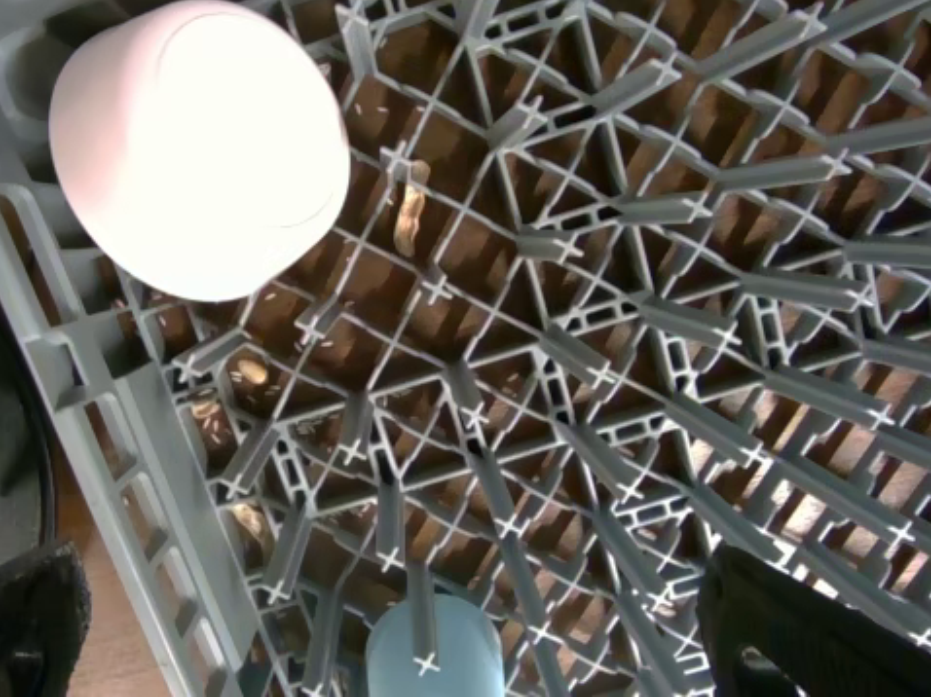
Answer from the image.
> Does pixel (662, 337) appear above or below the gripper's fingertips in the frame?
Above.
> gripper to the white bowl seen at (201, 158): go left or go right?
Left.
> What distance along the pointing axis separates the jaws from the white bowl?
6.2 in.
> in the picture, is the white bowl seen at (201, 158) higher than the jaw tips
Yes.
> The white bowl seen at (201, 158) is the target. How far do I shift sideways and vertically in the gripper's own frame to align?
Left by 2.6 in; up by 1.5 in.
